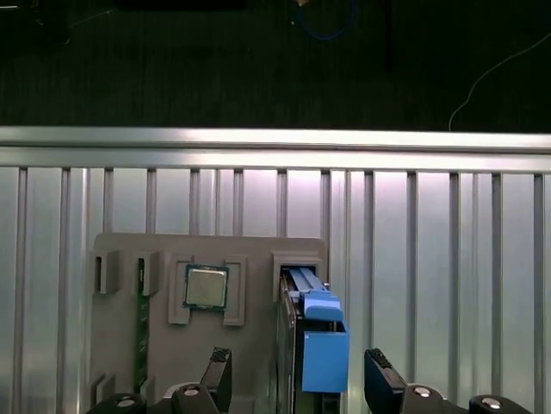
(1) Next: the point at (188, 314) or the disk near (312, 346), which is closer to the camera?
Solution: the disk near (312, 346)
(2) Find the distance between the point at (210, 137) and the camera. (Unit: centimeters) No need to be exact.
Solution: ~31 cm
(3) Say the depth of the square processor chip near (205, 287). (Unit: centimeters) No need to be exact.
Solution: ~29 cm
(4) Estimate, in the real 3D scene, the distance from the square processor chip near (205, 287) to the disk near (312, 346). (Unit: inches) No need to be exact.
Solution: ~6 in
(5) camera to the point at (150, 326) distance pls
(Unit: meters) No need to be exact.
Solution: ~0.30 m
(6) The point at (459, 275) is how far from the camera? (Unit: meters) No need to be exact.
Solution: ~0.31 m
